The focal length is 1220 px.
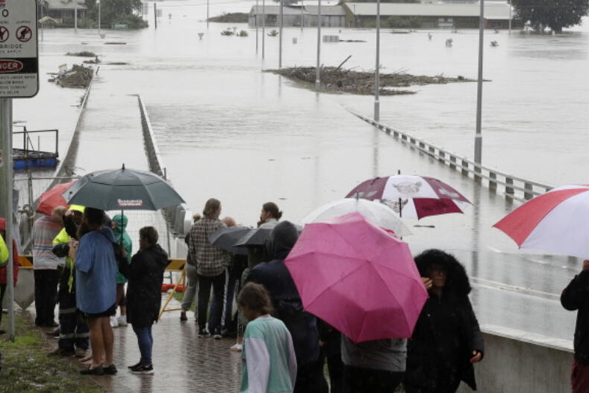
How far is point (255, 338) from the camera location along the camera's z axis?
7.25 m

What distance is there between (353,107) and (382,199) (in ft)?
194

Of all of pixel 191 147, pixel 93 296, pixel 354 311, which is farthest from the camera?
pixel 191 147

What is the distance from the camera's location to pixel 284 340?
7334 millimetres

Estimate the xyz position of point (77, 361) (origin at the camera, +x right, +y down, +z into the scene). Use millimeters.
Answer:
(-2181, 1661, 12188)

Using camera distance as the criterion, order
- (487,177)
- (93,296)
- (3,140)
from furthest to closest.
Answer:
(487,177) > (3,140) > (93,296)

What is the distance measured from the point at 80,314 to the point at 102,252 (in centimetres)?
146

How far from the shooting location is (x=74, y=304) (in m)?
12.5

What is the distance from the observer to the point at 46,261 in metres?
14.0

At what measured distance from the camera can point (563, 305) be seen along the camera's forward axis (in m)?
8.06

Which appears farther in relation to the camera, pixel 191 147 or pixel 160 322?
pixel 191 147

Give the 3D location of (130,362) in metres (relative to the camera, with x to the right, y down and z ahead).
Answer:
(-1.66, 1.68, 12.28)

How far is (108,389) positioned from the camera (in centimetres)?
1088

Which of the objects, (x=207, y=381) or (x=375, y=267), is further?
(x=207, y=381)

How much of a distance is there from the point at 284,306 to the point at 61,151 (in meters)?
40.0

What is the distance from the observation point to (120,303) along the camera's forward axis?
46.6 ft

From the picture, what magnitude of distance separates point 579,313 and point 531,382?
6.86 feet

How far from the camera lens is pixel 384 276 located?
7.10 m

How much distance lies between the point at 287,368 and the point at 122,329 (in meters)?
7.25

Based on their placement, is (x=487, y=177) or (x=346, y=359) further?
(x=487, y=177)

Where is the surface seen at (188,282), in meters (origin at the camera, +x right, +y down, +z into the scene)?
(-1.34, 1.08, 15.41)

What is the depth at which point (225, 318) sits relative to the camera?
46.3 ft

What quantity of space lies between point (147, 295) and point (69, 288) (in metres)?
1.32
